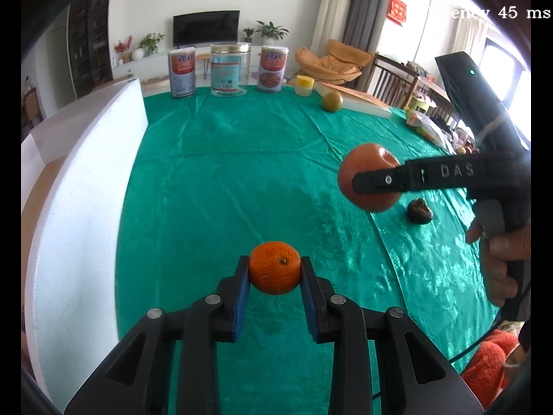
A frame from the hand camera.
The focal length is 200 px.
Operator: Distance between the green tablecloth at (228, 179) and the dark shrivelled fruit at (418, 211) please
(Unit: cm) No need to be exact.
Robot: Roughly 26 cm.
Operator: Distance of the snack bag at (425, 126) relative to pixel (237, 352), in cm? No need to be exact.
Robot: roughly 68 cm
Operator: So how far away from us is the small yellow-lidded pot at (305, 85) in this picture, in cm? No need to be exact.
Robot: Maybe 42 cm.
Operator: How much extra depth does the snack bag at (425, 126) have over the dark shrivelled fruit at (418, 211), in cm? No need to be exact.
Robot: It's 21 cm deeper.
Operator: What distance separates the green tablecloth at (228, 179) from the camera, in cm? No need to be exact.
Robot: Close to 23 cm.
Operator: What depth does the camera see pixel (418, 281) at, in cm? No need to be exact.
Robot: Roughly 17 cm.
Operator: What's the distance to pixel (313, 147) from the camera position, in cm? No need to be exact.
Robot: 29 cm, roughly.
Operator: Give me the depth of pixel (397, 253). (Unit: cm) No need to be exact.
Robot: Pixel (397, 253) sits about 20 cm away.
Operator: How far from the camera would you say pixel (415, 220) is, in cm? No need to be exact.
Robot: About 22 cm.
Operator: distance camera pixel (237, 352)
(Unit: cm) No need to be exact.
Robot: It's 12 cm away.
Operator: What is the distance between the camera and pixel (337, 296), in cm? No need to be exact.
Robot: Pixel (337, 296) sits about 8 cm away.
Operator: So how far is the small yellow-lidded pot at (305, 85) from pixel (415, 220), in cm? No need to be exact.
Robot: Roughly 40 cm.
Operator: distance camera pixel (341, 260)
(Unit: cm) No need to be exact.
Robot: Around 18 cm.
